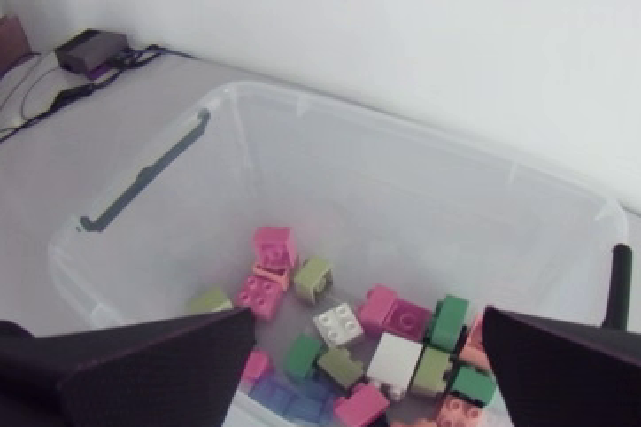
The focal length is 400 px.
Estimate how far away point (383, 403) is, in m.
0.243
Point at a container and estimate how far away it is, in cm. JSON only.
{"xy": [353, 116], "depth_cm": 24.7}
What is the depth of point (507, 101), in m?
0.451
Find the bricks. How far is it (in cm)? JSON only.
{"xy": [374, 365], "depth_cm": 28.1}
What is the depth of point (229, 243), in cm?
32.3
